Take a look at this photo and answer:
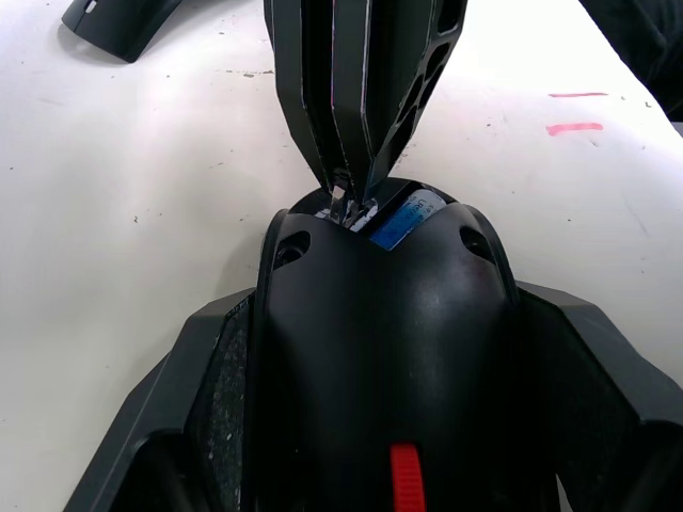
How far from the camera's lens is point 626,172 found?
0.148m

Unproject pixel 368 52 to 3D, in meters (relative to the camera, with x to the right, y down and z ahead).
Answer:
(0.004, -0.033, 0.068)

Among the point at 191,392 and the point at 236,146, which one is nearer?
the point at 191,392

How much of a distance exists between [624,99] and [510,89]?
0.047 meters

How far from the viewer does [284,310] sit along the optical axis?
0.083 metres

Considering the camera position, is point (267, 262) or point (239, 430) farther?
point (267, 262)

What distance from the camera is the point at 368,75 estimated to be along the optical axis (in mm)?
71

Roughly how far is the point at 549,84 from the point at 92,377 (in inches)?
7.82

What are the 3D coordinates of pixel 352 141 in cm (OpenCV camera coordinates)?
(0.2, -2.2, 8.1)

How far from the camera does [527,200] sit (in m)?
0.141

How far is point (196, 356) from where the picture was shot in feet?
0.203

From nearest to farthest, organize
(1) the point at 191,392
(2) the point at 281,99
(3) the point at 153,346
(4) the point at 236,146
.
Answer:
1. (1) the point at 191,392
2. (2) the point at 281,99
3. (3) the point at 153,346
4. (4) the point at 236,146

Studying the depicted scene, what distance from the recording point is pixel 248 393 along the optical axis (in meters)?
0.076

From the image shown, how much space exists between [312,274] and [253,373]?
0.022 m

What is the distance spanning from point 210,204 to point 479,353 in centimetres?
9.8

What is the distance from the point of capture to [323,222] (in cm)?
9.4

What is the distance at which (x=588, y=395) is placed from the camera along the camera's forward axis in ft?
0.202

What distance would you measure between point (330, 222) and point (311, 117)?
2.3cm

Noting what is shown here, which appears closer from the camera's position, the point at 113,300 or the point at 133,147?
the point at 113,300

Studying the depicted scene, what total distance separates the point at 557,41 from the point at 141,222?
20.2cm

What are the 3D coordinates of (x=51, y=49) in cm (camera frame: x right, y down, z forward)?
(-14.5, -10.3, 20.7)

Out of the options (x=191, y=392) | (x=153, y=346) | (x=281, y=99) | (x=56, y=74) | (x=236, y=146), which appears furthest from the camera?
(x=56, y=74)

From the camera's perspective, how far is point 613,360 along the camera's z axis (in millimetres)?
60
